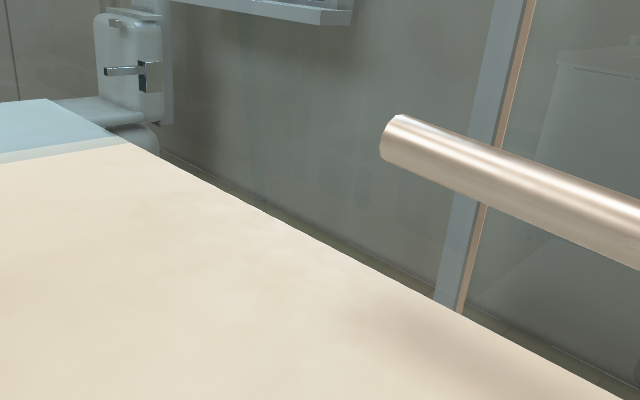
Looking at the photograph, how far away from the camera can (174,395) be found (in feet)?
0.757

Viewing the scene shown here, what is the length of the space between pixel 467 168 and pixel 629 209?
7.0 centimetres

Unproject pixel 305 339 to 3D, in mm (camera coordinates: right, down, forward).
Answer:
(-8, 75, 274)

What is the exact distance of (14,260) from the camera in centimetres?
32.0

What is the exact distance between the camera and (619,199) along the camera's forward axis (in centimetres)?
21.2

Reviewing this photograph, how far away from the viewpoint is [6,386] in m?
0.227

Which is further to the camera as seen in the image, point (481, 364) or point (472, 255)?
point (472, 255)

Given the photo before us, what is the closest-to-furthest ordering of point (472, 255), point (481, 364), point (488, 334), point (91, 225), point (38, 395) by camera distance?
1. point (38, 395)
2. point (481, 364)
3. point (488, 334)
4. point (91, 225)
5. point (472, 255)

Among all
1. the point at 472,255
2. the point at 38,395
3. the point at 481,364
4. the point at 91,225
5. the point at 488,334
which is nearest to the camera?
the point at 38,395

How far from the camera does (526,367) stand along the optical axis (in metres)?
0.269

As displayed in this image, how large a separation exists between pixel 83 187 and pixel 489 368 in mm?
347

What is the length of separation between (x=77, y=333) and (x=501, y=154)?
0.760 ft

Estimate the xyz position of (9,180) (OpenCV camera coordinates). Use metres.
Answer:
(-0.263, -0.017, 0.431)

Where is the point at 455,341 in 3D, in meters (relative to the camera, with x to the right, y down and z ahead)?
(0.076, 0.079, 0.284)

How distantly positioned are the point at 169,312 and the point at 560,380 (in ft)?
0.695

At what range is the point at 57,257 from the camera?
32.7 cm

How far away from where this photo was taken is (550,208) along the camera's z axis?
22.4cm

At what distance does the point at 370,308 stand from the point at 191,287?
10.9 cm

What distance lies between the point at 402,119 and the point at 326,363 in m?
0.134

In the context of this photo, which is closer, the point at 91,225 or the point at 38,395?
the point at 38,395

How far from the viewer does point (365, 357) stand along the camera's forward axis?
0.870ft

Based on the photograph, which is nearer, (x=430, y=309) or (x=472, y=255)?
(x=430, y=309)

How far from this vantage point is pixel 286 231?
15.31 inches
